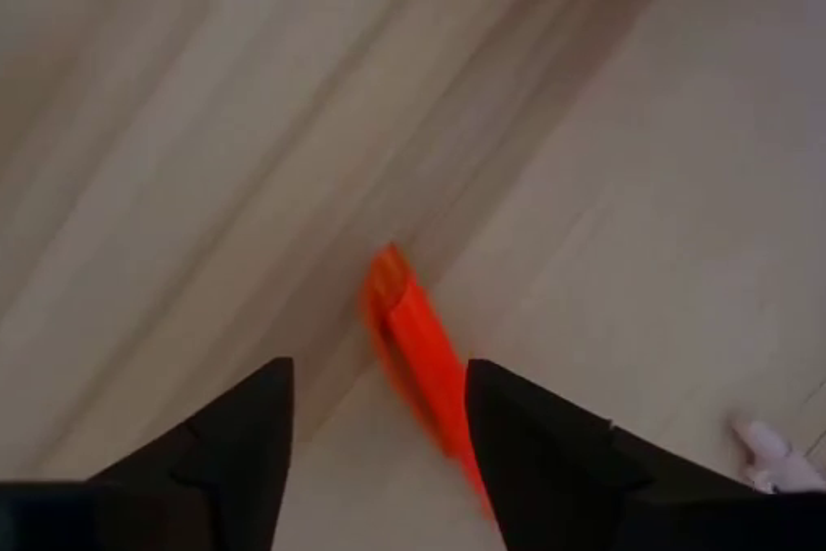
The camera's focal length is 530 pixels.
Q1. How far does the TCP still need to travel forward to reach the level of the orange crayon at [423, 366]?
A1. About 0.015 m

